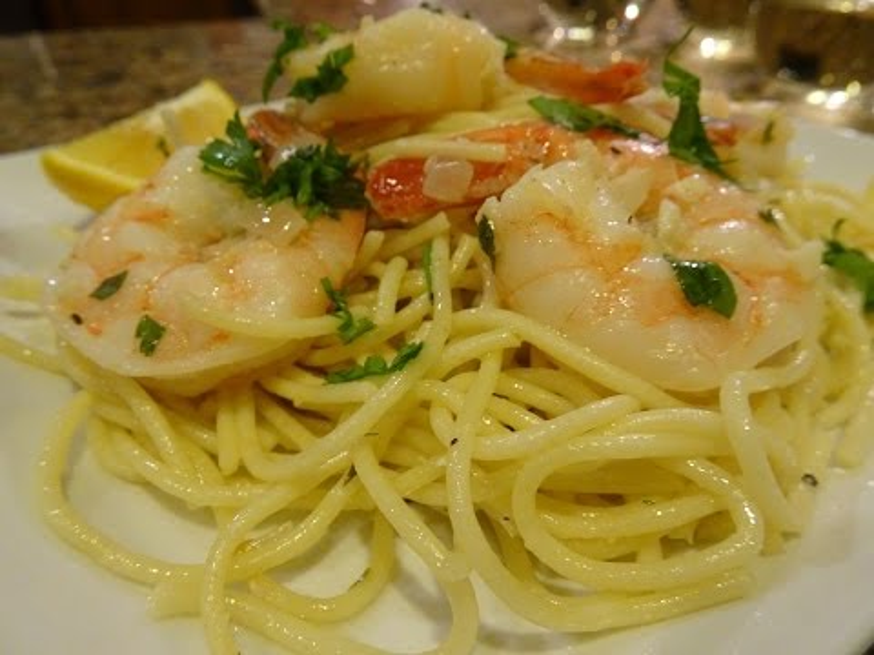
Q: How long is the grilled shrimp at (445, 71) please, in meters? No need to be exact.
A: Around 0.06 meters.
Q: How long is the shrimp tail at (578, 77) please, in meters? No need to be exact.
A: Around 0.03 meters.
Q: I want to know how far the cooked shrimp at (629, 273) is from the camera. I need it in meters. No need to be exact.
A: Around 0.21 meters.
Q: which of the lemon wedge at (135, 146) and the grilled shrimp at (445, 71) does the camera see from farther away
A: The lemon wedge.
Q: Find the distance between the shrimp tail at (578, 77) and the camera. I need it in meters. No need to be exact.
A: Around 0.26 meters.
